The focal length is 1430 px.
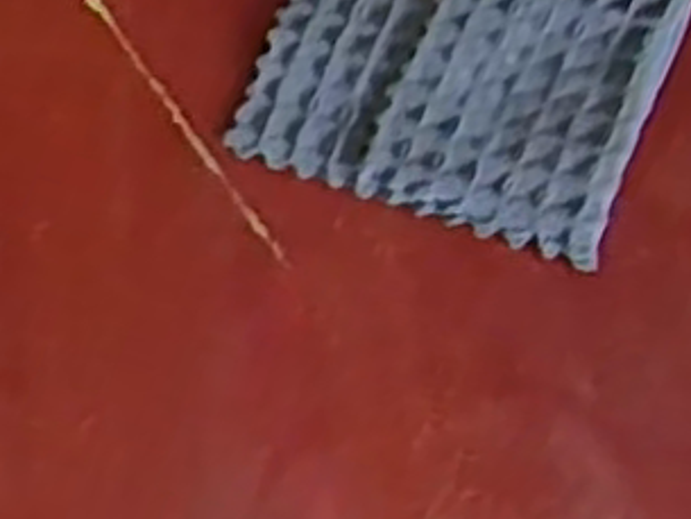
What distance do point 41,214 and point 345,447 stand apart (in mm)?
127

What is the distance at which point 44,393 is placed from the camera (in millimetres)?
433

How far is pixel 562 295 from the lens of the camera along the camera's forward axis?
0.468 metres

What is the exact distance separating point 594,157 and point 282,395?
13.1 centimetres

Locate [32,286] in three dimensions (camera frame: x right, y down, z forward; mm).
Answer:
(-100, 9, 452)

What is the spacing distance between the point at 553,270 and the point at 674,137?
0.070 metres

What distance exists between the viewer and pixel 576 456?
0.443m

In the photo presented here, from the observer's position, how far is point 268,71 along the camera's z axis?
0.494 meters

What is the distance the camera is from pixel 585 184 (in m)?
0.475

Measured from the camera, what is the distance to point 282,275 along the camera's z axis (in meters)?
0.461

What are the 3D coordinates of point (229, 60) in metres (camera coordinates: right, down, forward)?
(-0.040, -0.069, 0.496)

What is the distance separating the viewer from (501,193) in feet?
1.558

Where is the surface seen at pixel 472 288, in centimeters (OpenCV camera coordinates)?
(4.0, 1.0, 46.6)

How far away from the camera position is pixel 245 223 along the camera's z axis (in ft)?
1.543

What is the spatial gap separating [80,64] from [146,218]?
0.218 ft

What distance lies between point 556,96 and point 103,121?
0.500 ft

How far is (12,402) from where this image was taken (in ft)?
1.412
